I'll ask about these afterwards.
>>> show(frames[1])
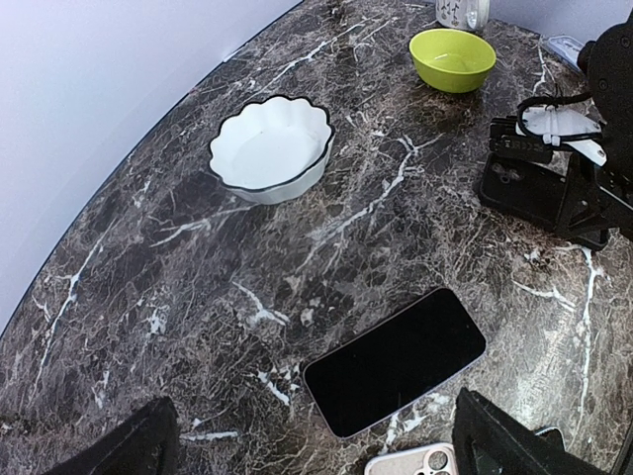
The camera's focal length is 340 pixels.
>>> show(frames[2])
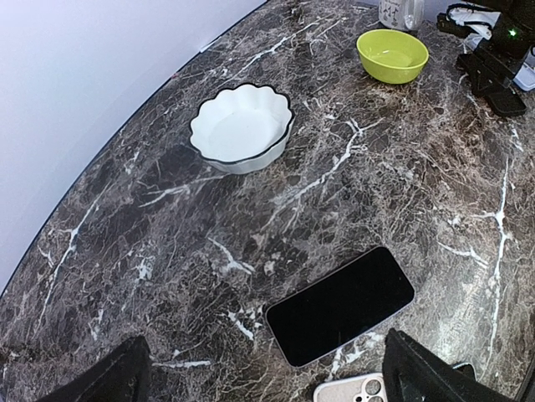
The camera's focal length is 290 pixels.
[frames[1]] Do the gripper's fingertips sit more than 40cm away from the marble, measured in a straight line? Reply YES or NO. NO
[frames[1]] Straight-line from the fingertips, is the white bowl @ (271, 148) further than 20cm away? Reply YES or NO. YES
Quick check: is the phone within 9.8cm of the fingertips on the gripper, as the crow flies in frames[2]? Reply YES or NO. NO
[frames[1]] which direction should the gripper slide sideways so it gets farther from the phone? left
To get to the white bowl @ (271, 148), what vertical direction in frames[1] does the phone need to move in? up
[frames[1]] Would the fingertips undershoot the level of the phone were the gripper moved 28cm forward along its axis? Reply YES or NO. NO
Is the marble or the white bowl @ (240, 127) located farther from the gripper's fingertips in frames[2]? the white bowl
